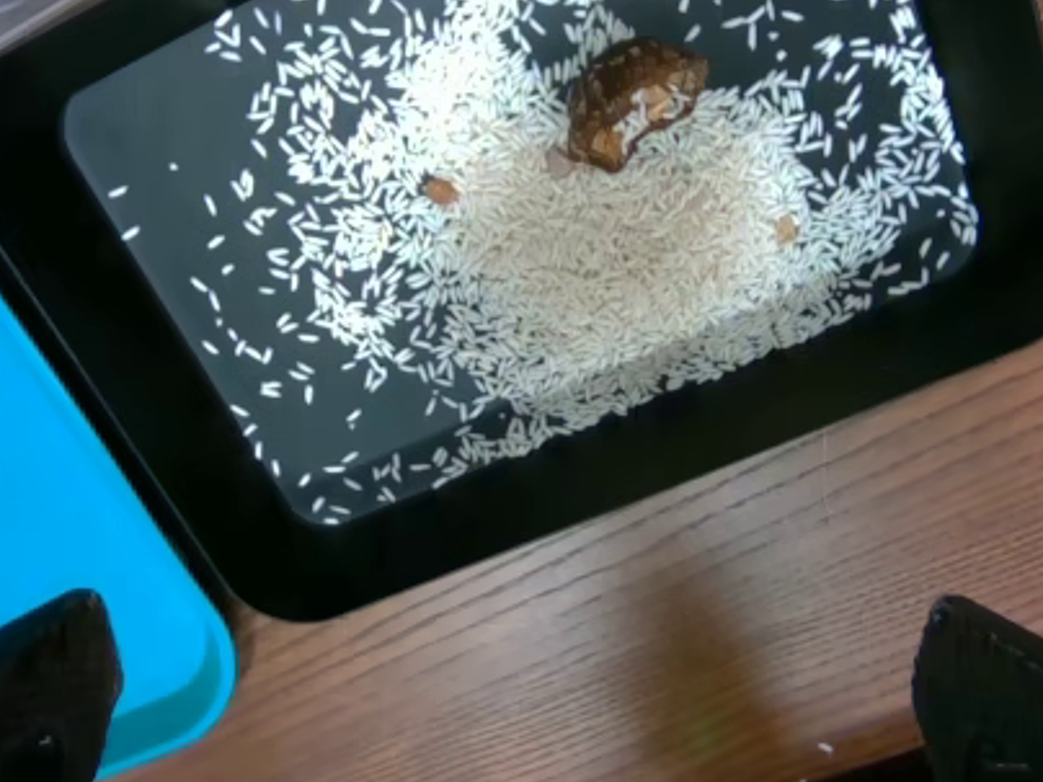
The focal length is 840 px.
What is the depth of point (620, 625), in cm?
31.6
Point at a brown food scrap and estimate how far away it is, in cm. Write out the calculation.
Location: (649, 73)
Endpoints: (568, 146), (688, 49)
Apparent size = √((688 - 568)² + (146 - 49)²) = 154 px
Physical size ≈ 4.2 cm
Distance from the camera = focal length × physical size / apparent size = 840 × 4.2 / 154 = 22.9 cm
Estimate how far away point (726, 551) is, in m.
0.30
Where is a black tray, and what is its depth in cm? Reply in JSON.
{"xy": [303, 569], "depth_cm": 28.6}
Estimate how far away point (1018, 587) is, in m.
0.31
